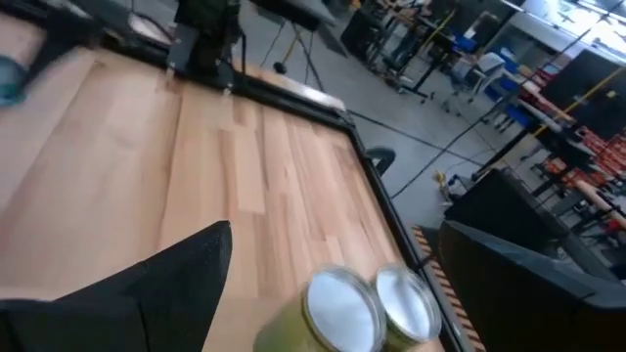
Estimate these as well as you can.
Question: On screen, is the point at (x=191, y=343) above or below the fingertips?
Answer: The point at (x=191, y=343) appears below the fingertips in the picture.

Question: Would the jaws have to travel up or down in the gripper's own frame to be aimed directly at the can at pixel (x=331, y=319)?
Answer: Move the gripper down.

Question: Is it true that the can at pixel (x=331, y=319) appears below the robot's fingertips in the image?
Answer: Yes.

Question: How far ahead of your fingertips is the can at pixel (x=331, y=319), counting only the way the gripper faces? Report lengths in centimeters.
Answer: Close to 7.4 cm.

